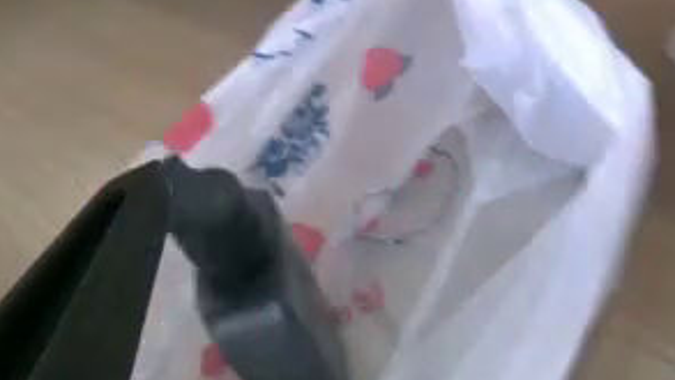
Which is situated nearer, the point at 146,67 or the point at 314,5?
the point at 314,5

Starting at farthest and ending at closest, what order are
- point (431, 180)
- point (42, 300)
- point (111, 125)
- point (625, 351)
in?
point (111, 125)
point (431, 180)
point (625, 351)
point (42, 300)

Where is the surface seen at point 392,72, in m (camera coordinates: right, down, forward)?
(0.030, -0.061, 0.397)

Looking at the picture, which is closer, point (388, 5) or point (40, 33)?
point (388, 5)

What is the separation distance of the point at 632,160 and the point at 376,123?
132 millimetres

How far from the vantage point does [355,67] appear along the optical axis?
0.38 meters

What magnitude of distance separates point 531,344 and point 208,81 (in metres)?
0.32

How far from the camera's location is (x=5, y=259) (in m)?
0.47

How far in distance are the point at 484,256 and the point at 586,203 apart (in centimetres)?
6.1

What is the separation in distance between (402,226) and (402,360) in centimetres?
7.4

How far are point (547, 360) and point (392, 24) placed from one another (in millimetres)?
188

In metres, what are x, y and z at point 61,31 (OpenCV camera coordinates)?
(-0.215, -0.125, 0.628)

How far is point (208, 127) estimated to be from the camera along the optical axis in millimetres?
335

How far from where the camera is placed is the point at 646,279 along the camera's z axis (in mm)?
349

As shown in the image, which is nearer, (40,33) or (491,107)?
(491,107)

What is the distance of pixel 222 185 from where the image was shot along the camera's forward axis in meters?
0.27

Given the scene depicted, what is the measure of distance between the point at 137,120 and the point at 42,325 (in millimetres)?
456

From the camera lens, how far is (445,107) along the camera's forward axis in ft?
1.37

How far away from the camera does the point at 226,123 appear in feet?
1.10

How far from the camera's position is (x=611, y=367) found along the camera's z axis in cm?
32.5

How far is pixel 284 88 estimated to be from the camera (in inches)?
13.78

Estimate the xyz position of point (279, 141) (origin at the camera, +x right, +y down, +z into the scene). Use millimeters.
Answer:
(-25, -22, 355)

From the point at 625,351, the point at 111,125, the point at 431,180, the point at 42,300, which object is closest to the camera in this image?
the point at 42,300
